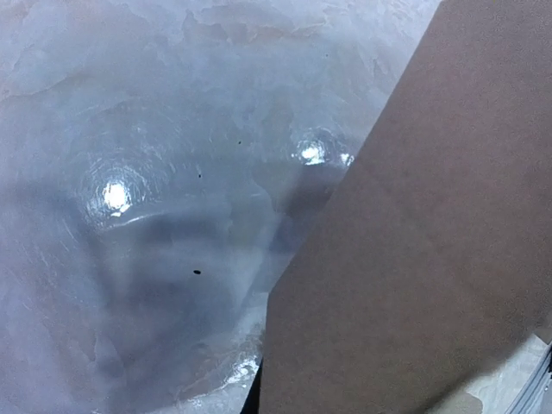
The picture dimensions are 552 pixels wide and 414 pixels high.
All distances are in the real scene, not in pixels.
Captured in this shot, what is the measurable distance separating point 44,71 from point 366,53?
17.1cm

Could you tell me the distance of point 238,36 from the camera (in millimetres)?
129

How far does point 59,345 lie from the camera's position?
0.087 meters

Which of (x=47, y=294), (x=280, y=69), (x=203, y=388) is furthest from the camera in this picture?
(x=280, y=69)

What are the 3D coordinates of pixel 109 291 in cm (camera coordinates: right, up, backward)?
(-6.2, -3.1, -9.9)

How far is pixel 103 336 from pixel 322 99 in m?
0.144

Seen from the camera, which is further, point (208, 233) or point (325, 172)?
point (325, 172)

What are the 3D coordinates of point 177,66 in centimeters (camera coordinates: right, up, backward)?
(-4.3, 6.0, -11.6)

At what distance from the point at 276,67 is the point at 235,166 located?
54 millimetres

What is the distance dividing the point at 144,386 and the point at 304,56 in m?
0.169

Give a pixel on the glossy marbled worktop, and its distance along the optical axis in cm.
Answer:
(130,172), 10.6 cm

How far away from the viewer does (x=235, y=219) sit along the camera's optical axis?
0.399ft

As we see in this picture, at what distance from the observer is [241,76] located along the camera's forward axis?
12.8 centimetres

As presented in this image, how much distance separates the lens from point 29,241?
0.287 feet

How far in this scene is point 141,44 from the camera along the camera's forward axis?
0.110m

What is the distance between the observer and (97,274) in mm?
98

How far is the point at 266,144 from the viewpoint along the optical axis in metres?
0.130

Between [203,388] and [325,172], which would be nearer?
[203,388]

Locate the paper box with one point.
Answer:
(431, 242)
